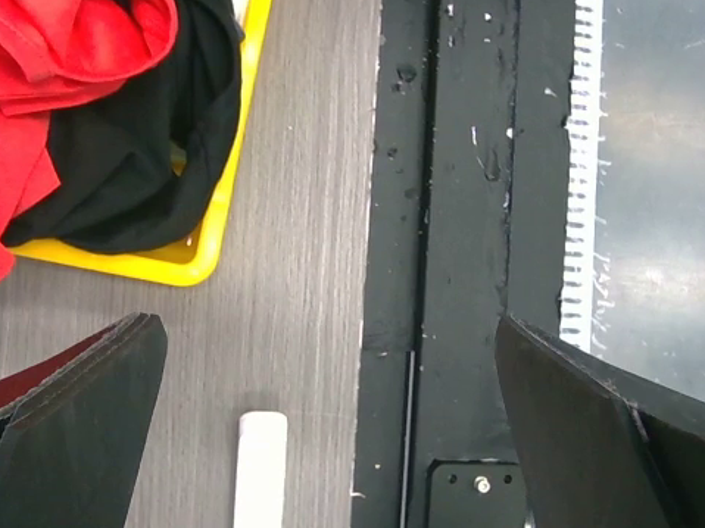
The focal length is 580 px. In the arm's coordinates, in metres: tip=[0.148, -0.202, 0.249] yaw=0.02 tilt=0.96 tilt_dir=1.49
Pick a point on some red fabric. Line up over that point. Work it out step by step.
Red fabric: at (13, 11)
Going straight down, the gripper lands at: (281, 312)
Error right in the image ~ -0.111 m
Error up in the image ~ 0.117 m
Image right, in the arm's axes = (cos(yaw), sin(yaw)) = (cos(0.02), sin(0.02)) = (1.000, 0.020)
Image up, in the arm's axes = (-sin(yaw), cos(yaw)) = (-0.020, 1.000)
Move = error right * image right + error up * image up = -0.111 * (1.000, 0.020) + 0.117 * (-0.020, 1.000) = (-0.113, 0.115) m
Goal = tip + move = (0.148, -0.202) + (-0.113, 0.115) = (0.035, -0.087) m
Distance to move = sqrt((-0.113)**2 + 0.115**2) = 0.161 m
Lined up before the move (within 0.02 m)? 0.161 >= 0.02, so no
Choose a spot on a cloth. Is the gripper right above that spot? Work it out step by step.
Cloth: at (122, 202)
Going straight down, the gripper lands at: (281, 312)
Error right in the image ~ -0.084 m
Error up in the image ~ 0.057 m
Image right, in the arm's axes = (cos(yaw), sin(yaw)) = (cos(0.02), sin(0.02)) = (1.000, 0.020)
Image up, in the arm's axes = (-sin(yaw), cos(yaw)) = (-0.020, 1.000)
Move = error right * image right + error up * image up = -0.084 * (1.000, 0.020) + 0.057 * (-0.020, 1.000) = (-0.085, 0.055) m
Goal = tip + move = (0.148, -0.202) + (-0.085, 0.055) = (0.063, -0.147) m
Distance to move = sqrt((-0.085)**2 + 0.055**2) = 0.101 m
Lined up (within 0.02 m)? 0.101 >= 0.02, so no
